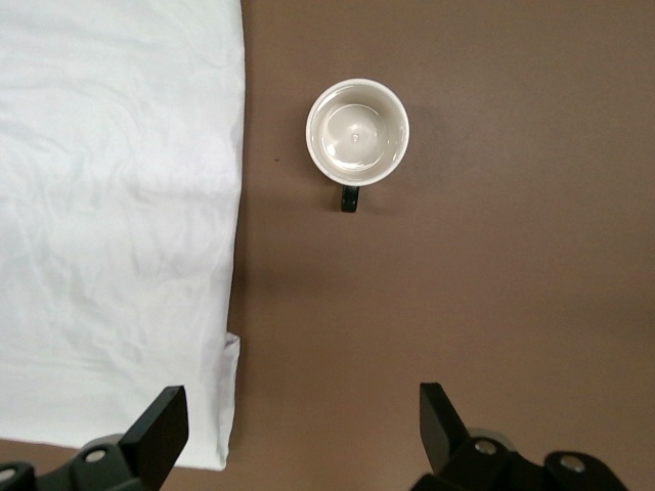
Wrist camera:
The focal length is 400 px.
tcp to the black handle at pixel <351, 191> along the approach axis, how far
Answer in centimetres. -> 26.3
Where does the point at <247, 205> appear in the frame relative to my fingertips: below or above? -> above
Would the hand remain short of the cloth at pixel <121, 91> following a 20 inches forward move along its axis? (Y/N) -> N
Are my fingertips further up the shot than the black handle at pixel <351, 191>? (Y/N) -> N
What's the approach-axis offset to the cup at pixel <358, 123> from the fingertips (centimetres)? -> 28.9
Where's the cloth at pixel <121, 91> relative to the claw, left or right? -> left
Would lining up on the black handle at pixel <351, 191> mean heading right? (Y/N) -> Y
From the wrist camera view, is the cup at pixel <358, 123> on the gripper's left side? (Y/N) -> N
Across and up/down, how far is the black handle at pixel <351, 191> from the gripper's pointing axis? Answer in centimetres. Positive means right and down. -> 3.6, -8.8
